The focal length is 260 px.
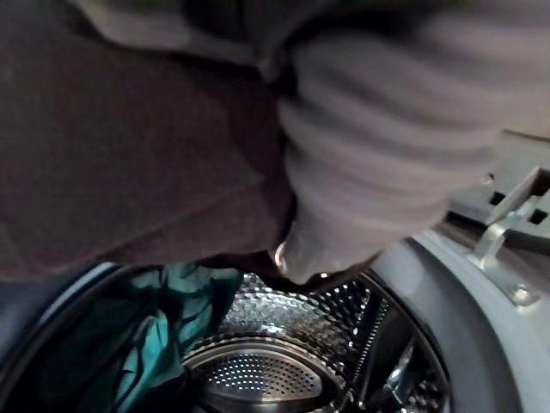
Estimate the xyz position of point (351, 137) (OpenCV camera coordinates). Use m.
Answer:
(0.017, -0.019, 0.063)

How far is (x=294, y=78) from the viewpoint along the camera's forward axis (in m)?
0.062

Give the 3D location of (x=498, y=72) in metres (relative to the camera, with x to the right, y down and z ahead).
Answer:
(0.039, -0.025, 0.046)

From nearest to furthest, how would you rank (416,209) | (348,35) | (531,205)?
(348,35)
(416,209)
(531,205)

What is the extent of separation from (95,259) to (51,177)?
0.105 ft

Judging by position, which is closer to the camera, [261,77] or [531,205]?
[261,77]

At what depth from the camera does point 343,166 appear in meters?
0.066

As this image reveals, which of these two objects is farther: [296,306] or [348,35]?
[296,306]

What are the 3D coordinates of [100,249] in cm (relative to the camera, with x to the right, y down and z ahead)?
(-5.7, 1.1, 8.1)

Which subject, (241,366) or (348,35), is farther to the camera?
(241,366)

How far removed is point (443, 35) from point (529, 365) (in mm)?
166

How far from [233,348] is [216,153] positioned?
0.612 meters

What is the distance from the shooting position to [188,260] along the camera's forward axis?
0.287ft

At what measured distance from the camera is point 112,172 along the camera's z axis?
0.072 m

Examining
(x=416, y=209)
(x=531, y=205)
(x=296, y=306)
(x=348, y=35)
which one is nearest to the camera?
(x=348, y=35)

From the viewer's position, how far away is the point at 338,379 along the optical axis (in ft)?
1.838

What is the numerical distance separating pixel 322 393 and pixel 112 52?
68.7 centimetres

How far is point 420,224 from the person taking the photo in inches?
3.03

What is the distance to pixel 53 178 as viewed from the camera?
0.067m

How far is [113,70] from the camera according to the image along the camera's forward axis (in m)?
0.066

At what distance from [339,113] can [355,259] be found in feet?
0.150

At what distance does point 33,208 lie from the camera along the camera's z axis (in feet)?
0.229

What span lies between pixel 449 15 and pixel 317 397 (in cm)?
69.8
